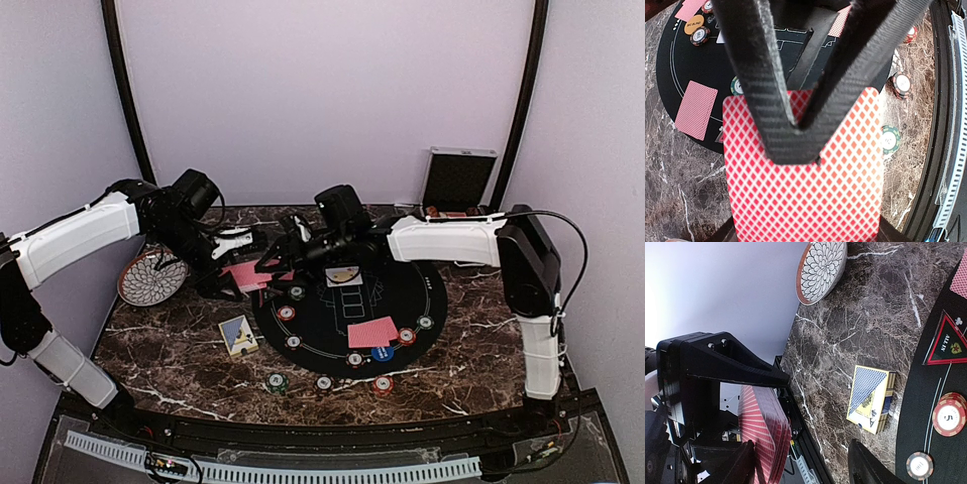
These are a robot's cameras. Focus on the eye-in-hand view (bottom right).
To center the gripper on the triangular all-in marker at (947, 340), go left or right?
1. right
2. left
1. right

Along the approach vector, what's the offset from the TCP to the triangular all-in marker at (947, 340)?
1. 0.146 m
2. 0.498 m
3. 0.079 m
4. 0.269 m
3. 0.079 m

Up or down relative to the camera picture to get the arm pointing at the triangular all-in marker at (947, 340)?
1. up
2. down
1. up

